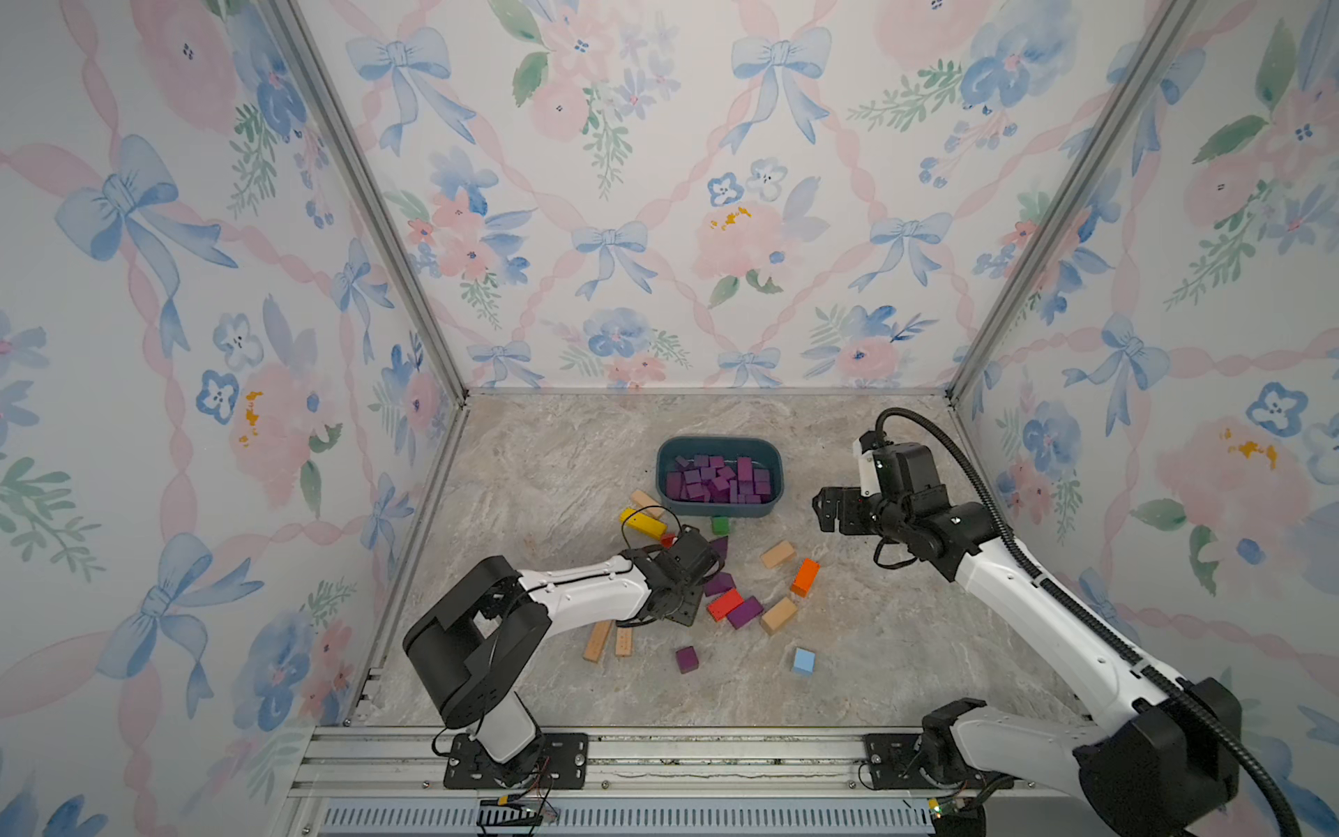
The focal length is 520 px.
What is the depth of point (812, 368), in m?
1.230
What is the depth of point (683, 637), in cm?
87.6
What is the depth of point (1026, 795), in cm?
74.2
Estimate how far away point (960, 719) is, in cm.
65.1
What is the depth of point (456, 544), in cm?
98.5
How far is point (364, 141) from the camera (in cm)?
83.8
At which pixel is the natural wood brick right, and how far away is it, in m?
(784, 552), 0.965 m
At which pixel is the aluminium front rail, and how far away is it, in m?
(644, 781), 0.745 m
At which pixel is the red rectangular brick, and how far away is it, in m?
(718, 608), 0.903 m
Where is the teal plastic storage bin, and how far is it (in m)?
(718, 476), 1.041 m
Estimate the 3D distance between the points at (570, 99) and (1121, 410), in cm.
98.0
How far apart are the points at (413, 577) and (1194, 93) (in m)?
1.404
